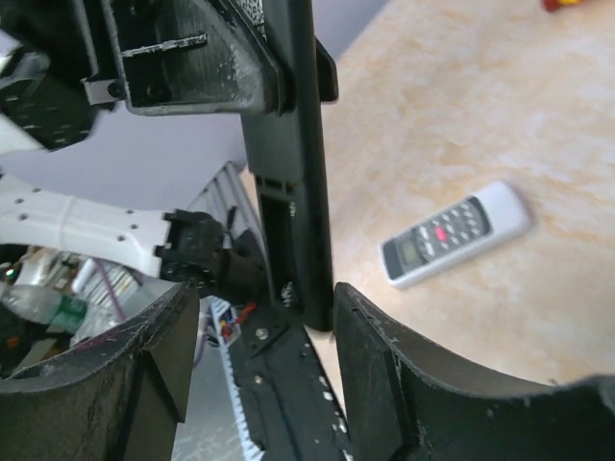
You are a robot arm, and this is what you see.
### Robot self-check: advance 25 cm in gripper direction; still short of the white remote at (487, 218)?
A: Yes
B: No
B

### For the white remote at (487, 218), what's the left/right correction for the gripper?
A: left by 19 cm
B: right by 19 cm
B

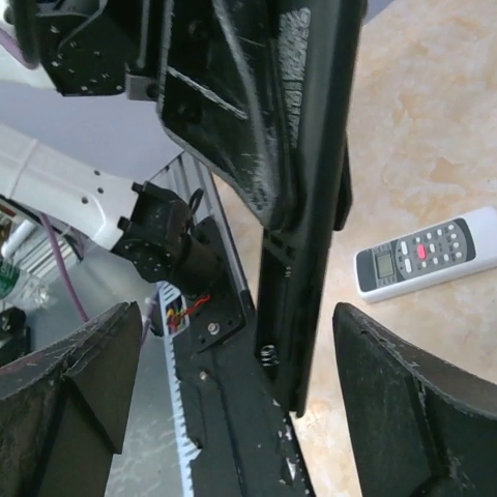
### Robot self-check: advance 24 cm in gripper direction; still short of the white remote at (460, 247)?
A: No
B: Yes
A

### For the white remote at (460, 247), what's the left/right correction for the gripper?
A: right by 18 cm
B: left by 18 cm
A

